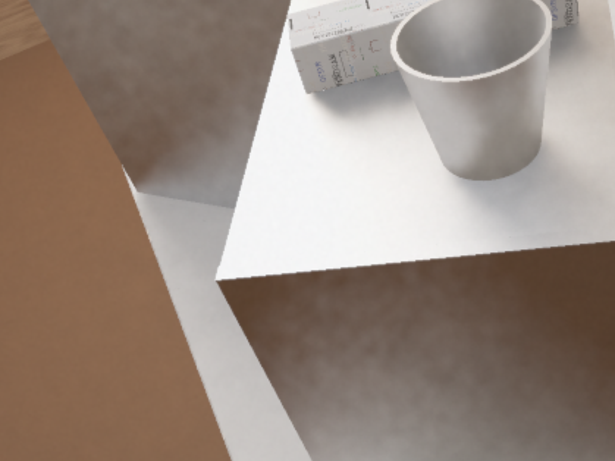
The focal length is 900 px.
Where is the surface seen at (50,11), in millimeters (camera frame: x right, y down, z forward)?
(-251, -215, 938)

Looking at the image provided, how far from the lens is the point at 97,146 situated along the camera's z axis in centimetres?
268.1

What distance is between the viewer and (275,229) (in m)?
0.534

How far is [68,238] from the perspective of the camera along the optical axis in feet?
7.895

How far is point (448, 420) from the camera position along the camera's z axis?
0.588 meters

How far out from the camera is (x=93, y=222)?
242.7cm

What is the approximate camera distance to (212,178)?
1.017m

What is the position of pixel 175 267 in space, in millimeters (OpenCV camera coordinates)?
(-142, 42, 1000)

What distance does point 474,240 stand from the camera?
482 mm

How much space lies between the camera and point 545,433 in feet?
1.920

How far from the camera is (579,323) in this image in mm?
502

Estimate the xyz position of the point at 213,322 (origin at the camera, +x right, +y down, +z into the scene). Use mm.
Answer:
(-94, 94, 924)
